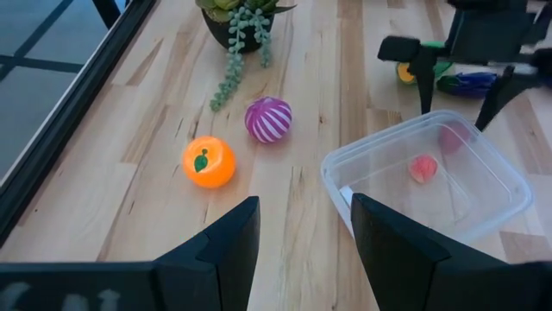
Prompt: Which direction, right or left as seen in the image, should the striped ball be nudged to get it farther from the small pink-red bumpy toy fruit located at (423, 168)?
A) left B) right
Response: A)

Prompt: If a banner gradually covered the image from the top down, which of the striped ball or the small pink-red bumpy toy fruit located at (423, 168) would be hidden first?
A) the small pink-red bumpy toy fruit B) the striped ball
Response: B)

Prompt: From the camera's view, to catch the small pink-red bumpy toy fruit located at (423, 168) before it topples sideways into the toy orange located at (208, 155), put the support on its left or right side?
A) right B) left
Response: B)

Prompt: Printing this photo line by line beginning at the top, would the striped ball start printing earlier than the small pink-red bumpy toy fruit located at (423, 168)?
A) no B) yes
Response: B)

